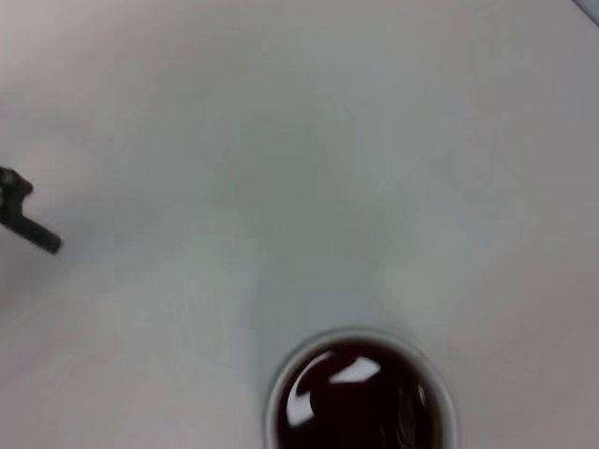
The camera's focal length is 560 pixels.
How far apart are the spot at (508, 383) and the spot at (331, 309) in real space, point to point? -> The estimated distance from the spot at (331, 309) to the spot at (508, 383) is 106 mm.
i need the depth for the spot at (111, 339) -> The camera is separated from the spot at (111, 339) by 332 mm.
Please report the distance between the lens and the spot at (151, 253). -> The z-distance from the camera to the spot at (151, 253) is 347 mm.
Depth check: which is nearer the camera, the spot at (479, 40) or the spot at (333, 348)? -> Out of the spot at (479, 40) and the spot at (333, 348), closest to the camera is the spot at (333, 348).
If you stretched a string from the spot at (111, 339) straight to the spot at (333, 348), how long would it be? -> The spot at (111, 339) and the spot at (333, 348) sit about 129 mm from each other.
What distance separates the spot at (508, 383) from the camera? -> In camera coordinates, the spot at (508, 383) has a depth of 319 mm.
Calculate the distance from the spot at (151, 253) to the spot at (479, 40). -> Taking depth into account, the spot at (151, 253) and the spot at (479, 40) are 257 mm apart.
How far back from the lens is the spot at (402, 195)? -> The camera is separated from the spot at (402, 195) by 353 mm.
